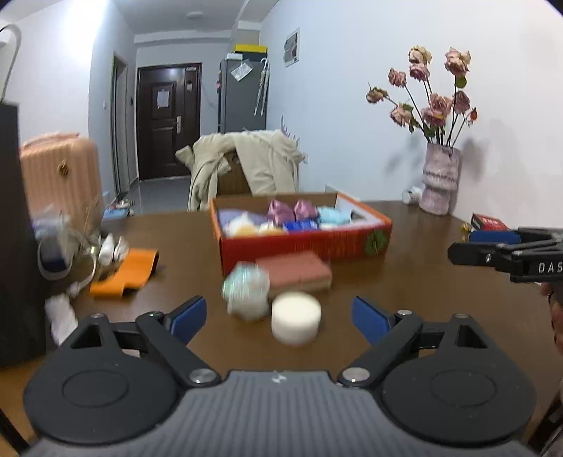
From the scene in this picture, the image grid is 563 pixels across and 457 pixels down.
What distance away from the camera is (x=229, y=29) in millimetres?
3297

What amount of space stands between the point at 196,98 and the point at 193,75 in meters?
0.448

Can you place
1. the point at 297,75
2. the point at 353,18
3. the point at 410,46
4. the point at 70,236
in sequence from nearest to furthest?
the point at 70,236
the point at 410,46
the point at 353,18
the point at 297,75

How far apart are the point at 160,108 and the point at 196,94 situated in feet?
2.217

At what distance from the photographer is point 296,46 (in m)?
1.871

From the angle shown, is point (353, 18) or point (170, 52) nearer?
point (353, 18)

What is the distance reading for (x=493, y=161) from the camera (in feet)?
1.993

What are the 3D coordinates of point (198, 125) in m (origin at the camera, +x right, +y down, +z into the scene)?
(-1.455, -1.950, 4.235)

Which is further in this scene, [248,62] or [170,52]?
[170,52]

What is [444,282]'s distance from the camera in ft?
1.356

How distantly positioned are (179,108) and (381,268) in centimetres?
466.4

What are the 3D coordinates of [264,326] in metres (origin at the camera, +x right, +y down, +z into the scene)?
(-0.021, 0.115, 0.317)

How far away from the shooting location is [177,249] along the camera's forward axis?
488 millimetres

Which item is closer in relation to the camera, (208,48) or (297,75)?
(297,75)

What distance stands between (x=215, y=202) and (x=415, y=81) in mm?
946

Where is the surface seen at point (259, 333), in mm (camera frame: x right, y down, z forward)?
(-25, 121, 304)

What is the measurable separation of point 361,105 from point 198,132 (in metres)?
3.748

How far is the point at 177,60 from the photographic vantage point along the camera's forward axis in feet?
11.739

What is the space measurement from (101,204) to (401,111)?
890 mm

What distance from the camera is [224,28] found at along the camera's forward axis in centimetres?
325.5

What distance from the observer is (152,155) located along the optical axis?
4.176 m

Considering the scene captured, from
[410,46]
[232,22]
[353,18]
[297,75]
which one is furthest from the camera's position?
[232,22]

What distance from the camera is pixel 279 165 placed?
122.2 centimetres
